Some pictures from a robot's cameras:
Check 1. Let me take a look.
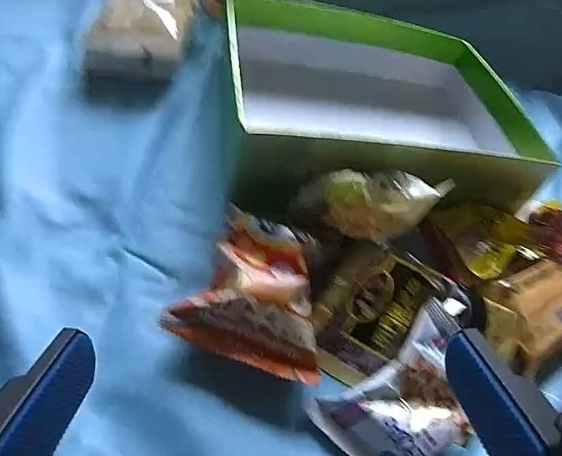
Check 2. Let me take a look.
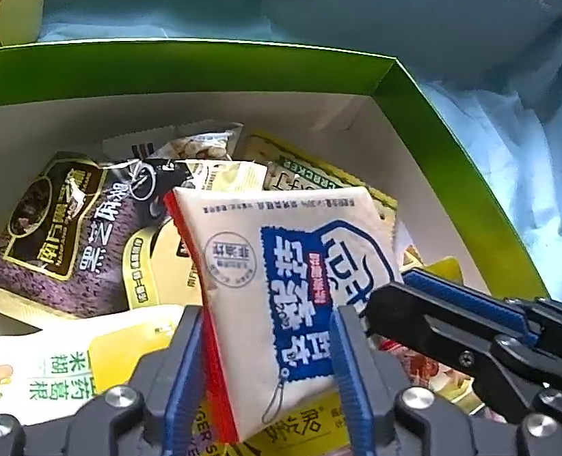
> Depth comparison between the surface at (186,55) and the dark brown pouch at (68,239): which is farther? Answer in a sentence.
The farther one is the surface at (186,55).
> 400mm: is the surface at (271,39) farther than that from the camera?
No.
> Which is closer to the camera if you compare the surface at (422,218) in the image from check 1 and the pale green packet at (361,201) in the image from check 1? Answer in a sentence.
That's the pale green packet at (361,201) in the image from check 1.
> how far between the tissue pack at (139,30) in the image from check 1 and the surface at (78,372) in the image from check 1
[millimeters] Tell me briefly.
Estimated: 302mm.
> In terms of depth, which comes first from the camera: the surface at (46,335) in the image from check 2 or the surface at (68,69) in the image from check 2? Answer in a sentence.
That would be the surface at (46,335) in the image from check 2.
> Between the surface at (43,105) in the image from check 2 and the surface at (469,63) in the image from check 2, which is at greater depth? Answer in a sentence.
The surface at (469,63) in the image from check 2 is further.
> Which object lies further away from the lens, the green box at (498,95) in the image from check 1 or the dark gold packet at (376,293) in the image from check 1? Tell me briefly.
Looks like the green box.
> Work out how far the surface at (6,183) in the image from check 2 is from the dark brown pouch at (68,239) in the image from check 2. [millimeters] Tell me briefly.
Approximately 65mm.
